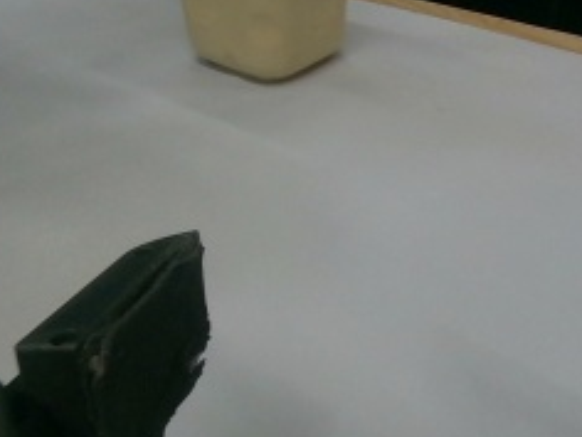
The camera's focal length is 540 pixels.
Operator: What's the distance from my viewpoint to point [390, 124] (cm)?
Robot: 29.3 cm
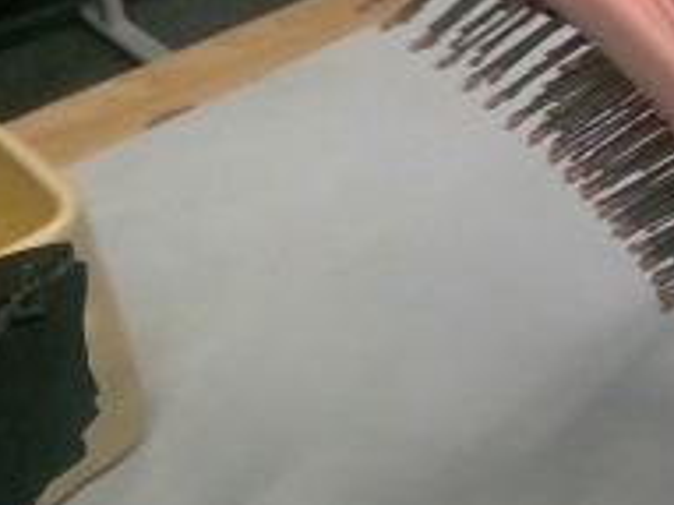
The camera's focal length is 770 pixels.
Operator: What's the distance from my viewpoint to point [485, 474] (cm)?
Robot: 27.9 cm
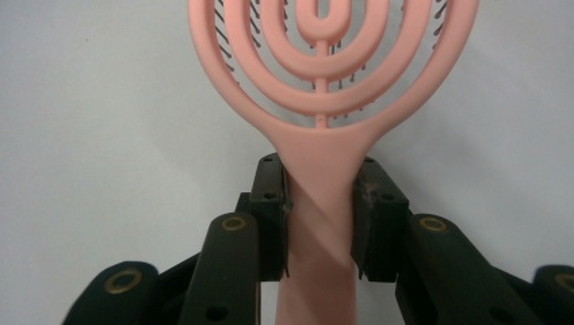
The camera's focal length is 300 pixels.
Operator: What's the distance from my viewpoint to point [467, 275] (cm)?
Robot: 5.4 cm
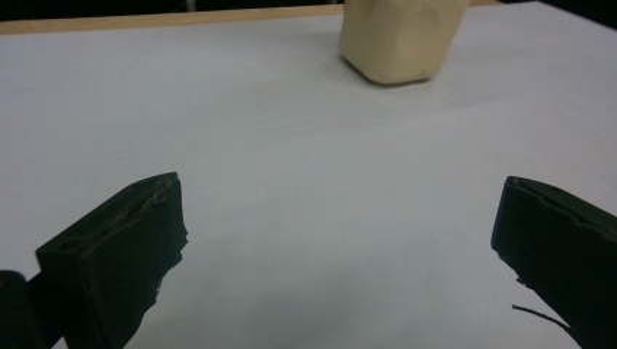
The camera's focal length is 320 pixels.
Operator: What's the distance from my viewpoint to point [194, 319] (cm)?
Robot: 13.2 cm
